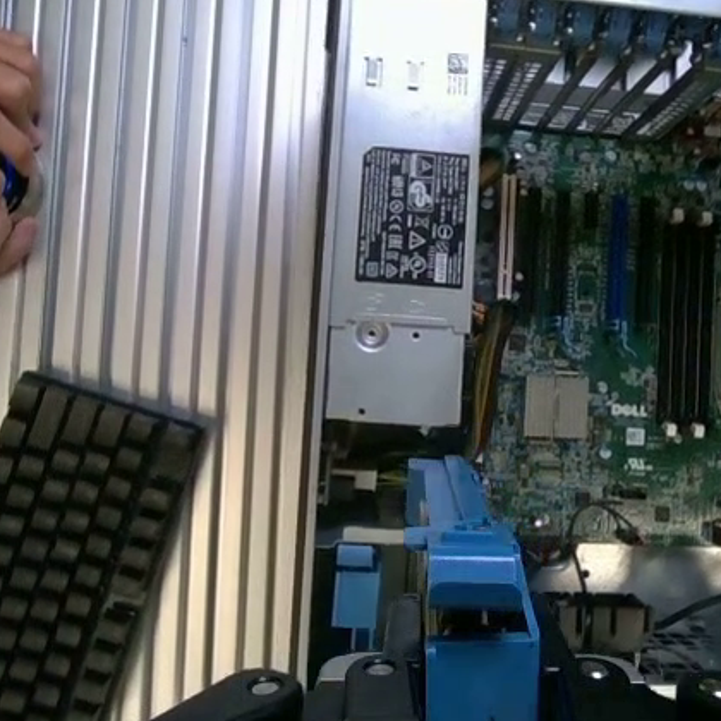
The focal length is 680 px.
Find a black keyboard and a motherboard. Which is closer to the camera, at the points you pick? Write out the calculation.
Black keyboard: at (71, 519), depth ≈ 42.2 cm
Motherboard: at (689, 381), depth ≈ 47.7 cm
Compare the depths: 42.2 < 47.7
Answer: black keyboard
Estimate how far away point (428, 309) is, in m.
0.32
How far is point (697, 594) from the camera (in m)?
0.48
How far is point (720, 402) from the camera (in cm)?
48.0
